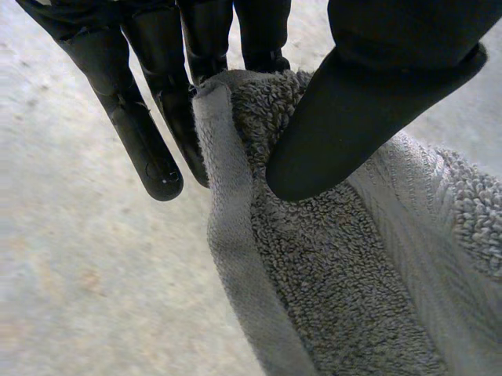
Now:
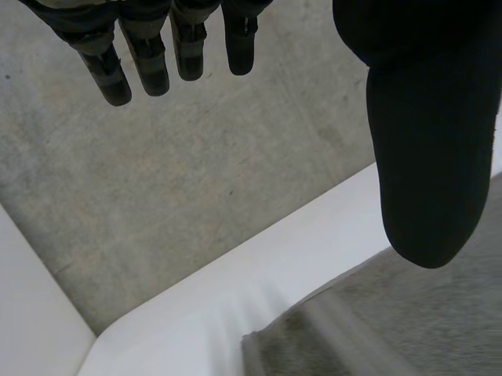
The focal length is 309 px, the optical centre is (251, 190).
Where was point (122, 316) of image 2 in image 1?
out of view
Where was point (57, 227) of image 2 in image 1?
out of view
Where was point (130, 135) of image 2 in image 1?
[89, 363]
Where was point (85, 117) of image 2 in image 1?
[39, 352]
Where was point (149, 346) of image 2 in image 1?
out of view
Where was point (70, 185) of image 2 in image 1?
out of view
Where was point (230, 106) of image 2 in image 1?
[195, 311]
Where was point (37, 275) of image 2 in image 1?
out of view
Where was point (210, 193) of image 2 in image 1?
out of view
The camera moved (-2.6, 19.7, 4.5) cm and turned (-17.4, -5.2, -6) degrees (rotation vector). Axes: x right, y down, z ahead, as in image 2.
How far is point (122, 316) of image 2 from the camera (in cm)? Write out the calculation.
Match in image 1: out of view, so can't triangulate
Depth by eye ~ 58.4 cm
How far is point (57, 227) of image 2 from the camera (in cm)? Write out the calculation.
Match in image 1: out of view, so can't triangulate
Depth by eye ~ 55.1 cm
